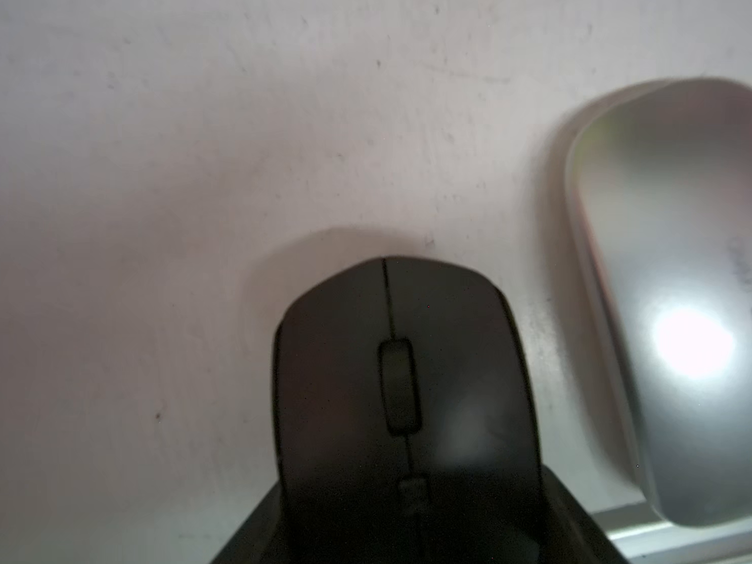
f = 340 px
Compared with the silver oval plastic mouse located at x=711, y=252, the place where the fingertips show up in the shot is lower.
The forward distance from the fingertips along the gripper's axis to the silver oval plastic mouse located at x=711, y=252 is 0.009 m.
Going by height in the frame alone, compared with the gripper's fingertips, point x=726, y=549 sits lower.
